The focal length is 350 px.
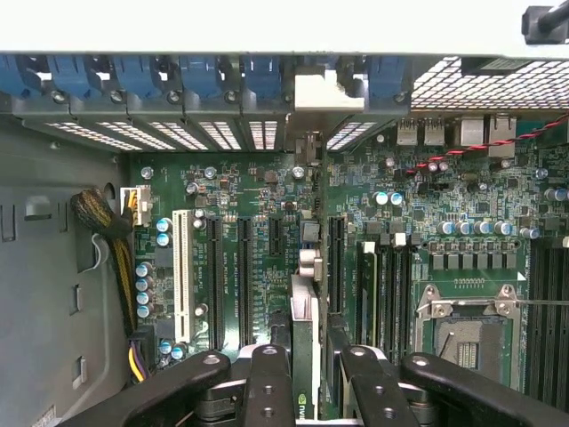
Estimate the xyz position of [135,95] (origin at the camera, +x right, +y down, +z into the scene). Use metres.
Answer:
(-0.052, -0.043, 0.122)

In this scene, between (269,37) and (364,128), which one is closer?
(269,37)

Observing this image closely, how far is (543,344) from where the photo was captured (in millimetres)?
249

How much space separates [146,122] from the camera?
0.450 ft

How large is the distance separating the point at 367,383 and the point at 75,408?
16.6 centimetres

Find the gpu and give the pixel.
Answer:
(304, 326)

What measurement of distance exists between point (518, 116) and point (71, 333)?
0.918 ft

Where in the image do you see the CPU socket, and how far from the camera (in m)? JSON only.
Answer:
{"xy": [468, 334], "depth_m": 0.244}

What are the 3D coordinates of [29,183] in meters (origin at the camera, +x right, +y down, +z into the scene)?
(-0.105, -0.014, 0.143)

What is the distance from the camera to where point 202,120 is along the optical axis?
0.137 metres

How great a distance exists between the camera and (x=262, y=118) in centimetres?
13.4

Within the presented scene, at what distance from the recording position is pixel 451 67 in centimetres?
13.3

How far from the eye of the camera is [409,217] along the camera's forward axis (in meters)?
0.240

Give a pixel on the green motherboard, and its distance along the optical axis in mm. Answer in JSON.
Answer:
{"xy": [267, 187], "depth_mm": 236}

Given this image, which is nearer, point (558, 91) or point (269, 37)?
point (269, 37)

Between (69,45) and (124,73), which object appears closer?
(69,45)

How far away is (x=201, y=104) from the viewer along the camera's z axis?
0.125 m

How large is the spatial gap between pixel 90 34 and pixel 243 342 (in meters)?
0.204

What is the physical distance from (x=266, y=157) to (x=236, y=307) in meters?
0.103

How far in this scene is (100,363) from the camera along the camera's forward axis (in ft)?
0.661
